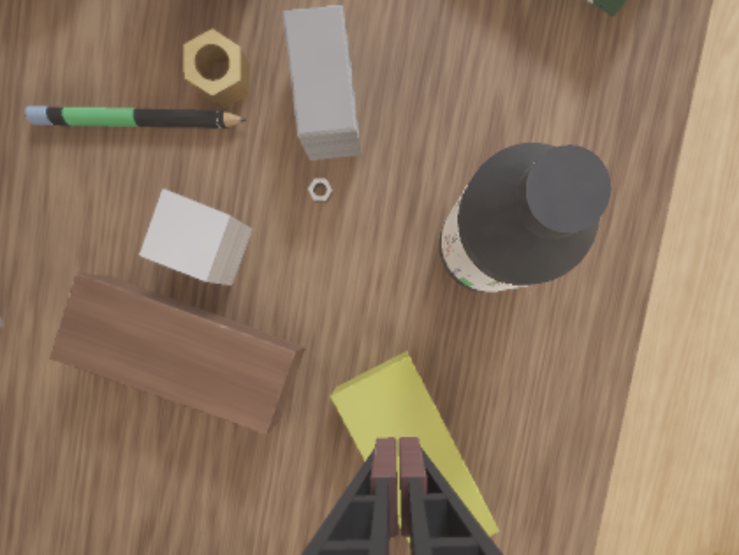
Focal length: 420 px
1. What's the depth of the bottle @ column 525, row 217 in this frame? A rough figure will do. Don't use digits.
Sixteen centimetres
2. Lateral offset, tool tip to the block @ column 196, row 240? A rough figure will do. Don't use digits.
Left by eleven centimetres
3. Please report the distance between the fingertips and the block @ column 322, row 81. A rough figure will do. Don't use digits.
Twenty centimetres
